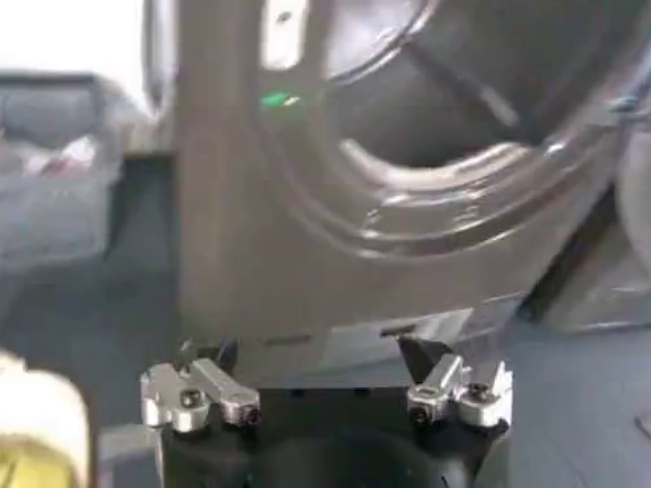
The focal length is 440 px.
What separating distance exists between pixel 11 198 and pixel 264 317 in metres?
0.455

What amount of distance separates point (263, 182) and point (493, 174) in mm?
378

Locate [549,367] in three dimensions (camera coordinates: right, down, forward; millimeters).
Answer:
(453, 252, 901)

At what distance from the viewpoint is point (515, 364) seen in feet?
2.883

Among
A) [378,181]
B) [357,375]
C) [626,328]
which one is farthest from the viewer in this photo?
[626,328]

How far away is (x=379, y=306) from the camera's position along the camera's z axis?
0.687 m

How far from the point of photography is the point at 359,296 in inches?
25.81

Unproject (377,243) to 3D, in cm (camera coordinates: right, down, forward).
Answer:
(7.1, -0.1, 61.0)

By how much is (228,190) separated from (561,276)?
71.0cm

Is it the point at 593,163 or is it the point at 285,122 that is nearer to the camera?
the point at 285,122

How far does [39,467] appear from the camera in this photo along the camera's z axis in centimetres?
45.4

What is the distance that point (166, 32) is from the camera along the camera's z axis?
1.003m

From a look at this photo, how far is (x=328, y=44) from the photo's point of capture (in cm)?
44.2

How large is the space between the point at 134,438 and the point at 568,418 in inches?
29.46

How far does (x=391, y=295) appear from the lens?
0.677 m

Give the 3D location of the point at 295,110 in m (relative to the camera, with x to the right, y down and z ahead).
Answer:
(-0.033, -0.140, 0.461)

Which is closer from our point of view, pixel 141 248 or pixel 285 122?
pixel 285 122

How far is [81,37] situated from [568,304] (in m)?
1.211

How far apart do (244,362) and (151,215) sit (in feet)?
1.525

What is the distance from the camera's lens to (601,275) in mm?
872

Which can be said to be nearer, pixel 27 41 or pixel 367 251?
pixel 367 251

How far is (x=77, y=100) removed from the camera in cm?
99.2

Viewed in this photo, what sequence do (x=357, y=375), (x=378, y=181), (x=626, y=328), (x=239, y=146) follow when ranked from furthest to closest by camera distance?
(x=626, y=328)
(x=357, y=375)
(x=378, y=181)
(x=239, y=146)
